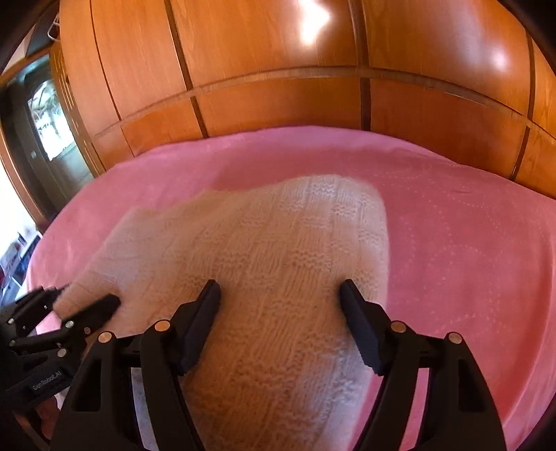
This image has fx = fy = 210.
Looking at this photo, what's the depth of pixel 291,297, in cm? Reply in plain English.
Along the camera's viewing axis, pixel 291,297 is 11.1 centimeters out.
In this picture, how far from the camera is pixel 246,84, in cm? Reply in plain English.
The depth of pixel 246,84 is 36.2 centimeters.
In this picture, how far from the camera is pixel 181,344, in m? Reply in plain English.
Pixel 181,344 lies at roughly 0.067 meters from the camera.
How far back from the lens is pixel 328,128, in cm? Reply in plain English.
The distance between the lens and pixel 328,128 is 35.1 centimeters.
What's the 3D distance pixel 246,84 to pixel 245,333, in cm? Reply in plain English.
distance from pixel 246,84 to pixel 245,333 is roughly 44.7 centimeters
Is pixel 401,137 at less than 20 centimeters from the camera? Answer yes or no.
No
